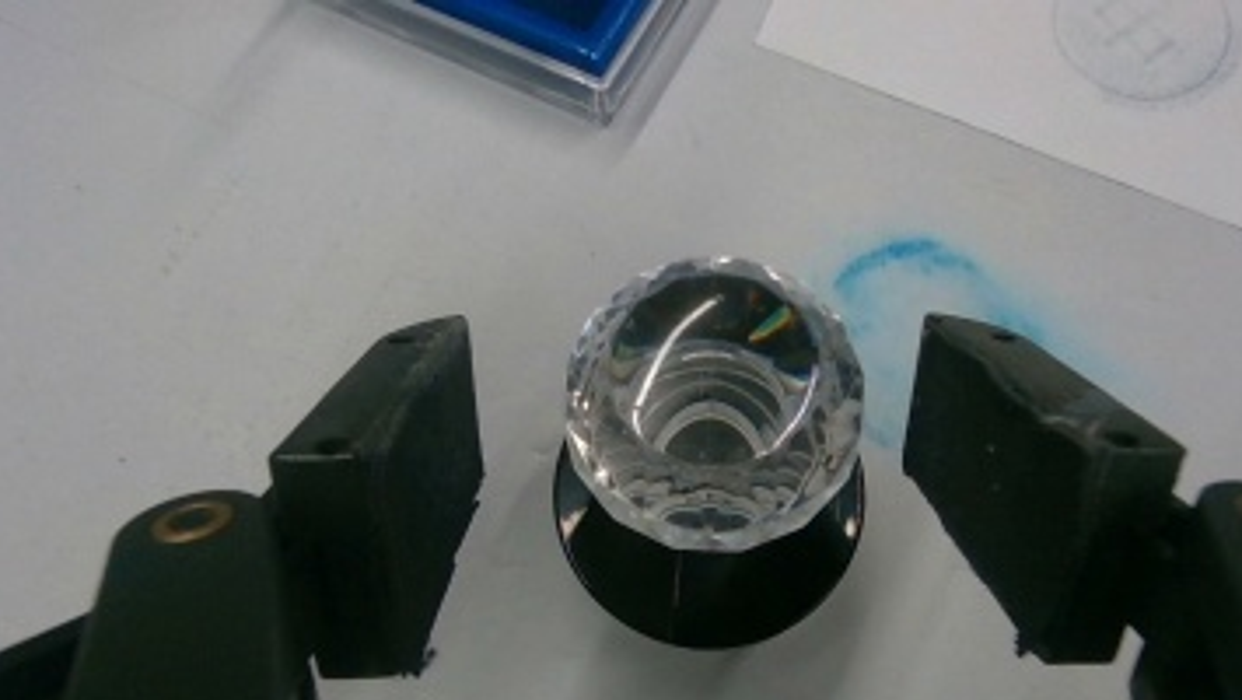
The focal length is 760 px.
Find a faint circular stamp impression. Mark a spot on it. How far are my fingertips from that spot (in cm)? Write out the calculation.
Where the fingertips would meet: at (688, 387), depth ≈ 10.8 cm
Faint circular stamp impression: at (1142, 40), depth ≈ 17.6 cm
Ahead = object depth − fingertip depth = 17.6 − 10.8 = 6.8 cm
Right of the fingertips ≈ 10.9 cm
Down from the fingertips ≈ -8.4 cm
Total distance = √(ahead² + right² + down²) = √(6.8² + 10.9² + (-8.4)²) = 15.3 cm
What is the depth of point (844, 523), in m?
0.130
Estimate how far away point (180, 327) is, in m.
0.164
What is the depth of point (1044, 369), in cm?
9.0
